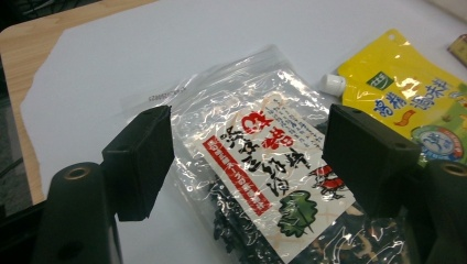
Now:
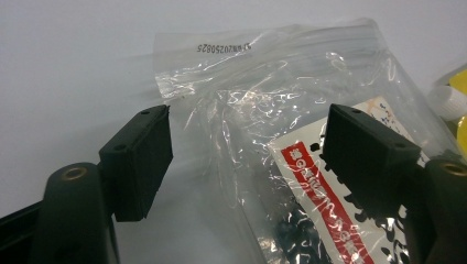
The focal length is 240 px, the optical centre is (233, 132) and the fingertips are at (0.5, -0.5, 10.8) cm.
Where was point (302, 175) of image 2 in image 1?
[215, 154]
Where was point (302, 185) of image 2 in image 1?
[215, 160]
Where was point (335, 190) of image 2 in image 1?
[235, 158]
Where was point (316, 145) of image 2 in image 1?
[224, 135]
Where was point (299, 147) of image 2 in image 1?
[212, 139]
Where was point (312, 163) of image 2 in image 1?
[221, 145]
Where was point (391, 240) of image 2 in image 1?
[274, 178]
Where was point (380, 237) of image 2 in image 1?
[266, 178]
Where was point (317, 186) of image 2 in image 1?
[224, 157]
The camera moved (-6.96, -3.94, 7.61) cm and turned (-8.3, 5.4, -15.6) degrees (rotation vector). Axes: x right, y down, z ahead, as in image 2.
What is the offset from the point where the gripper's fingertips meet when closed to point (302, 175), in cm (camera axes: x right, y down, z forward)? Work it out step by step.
Same point in image 1: (215, 154)
Lens distortion: small
Corrected for the turn = (215, 154) rotated by (8.3, -5.4, 15.6) degrees = (192, 111)
Shift in x = 192 - 302 = -110 px
Pixels from centre = 192 - 233 = -41 px
Depth = (focal length * move right - pixels from centre * move ahead) / shift = (240 * (-6.96) - (-41) * 7.61) / (-110) = (-1670.4 - (-312.01)) / (-110) = -1358.39 / (-110) = 12.3 cm
Right of the camera = (x - centre x) * depth / focal length = (302 - 233) * 12.3 / 240 = 3.5 cm
Down from the camera = (y - centre y) * depth / focal length = (175 - 132) * 12.3 / 240 = 2.2 cm
From the fingertips = (right, down, depth) - fingertips = (3.5, 2.2, 12.3) - (0.5, -0.5, 10.8) = (3.0, 2.7, 1.5) cm
Would closing now pinch that exact spot? no
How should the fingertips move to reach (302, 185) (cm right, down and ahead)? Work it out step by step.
Same point in image 1: (215, 160)
Lens distortion: small
Corrected for the turn = (215, 160) rotated by (8.3, -5.4, 15.6) degrees = (190, 117)
Shift in x = 190 - 302 = -112 px
Pixels from centre = 190 - 233 = -43 px
Depth = (focal length * move right - pixels from centre * move ahead) / shift = (240 * (-6.96) - (-43) * 7.61) / (-112) = (-1670.4 - (-327.23)) / (-112) = -1343.17 / (-112) = 12.0 cm
Right of the camera = (x - centre x) * depth / focal length = (302 - 233) * 12.0 / 240 = 3.5 cm
Down from the camera = (y - centre y) * depth / focal length = (185 - 132) * 12.0 / 240 = 2.6 cm
From the fingertips = (right, down, depth) - fingertips = (3.5, 2.6, 12.0) - (0.5, -0.5, 10.8) = (3.0, 3.1, 1.2) cm
Would closing now pinch that exact spot? no
